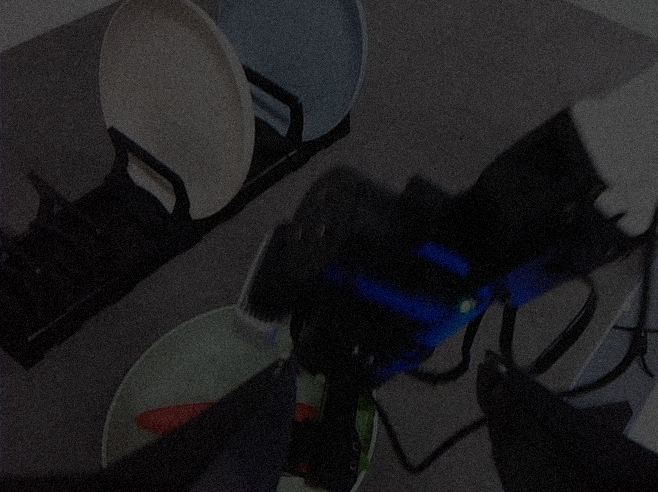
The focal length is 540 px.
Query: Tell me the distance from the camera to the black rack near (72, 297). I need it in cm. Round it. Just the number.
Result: 47
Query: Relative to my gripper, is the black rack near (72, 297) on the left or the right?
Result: left
